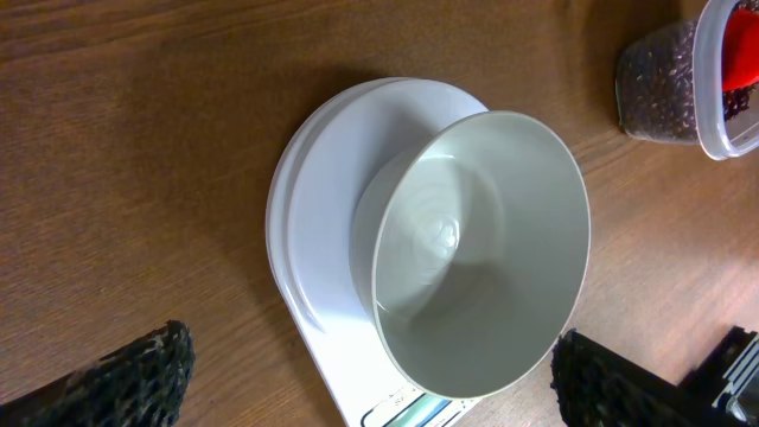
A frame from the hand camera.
How far does the TCP still need to travel forward to reach the level of the red scoop in millimeters? Roughly is fine. Reply in plain English. -> Around 253 mm forward.
How far does the TCP still need to travel forward to reach the level of the bowl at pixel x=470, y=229 in millimeters? Roughly is fine. Reply in plain English. -> Around 111 mm forward.
How far does the TCP still need to travel forward to reach the level of the scale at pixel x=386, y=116 in millimeters? Roughly is fine. Reply in plain English. -> Around 109 mm forward.
Sideways distance, fingertips to the red scoop in millimeters? Roughly is fine. Reply in plain English. -> Best guess: 281 mm to the right.
Sighting down the gripper, is the bowl within 30 mm of that line? Answer yes or no. -> No
In the wrist image, what vertical offset does the red scoop have from the end effector's pointing axis in millimeters? Roughly is fine. Reply in plain English. -> 50 mm up.
To get my fingers lined up with the scale, which way and how far do I move sideways in millimeters? Roughly is fine. Reply in plain English. -> From here, 4 mm to the right.
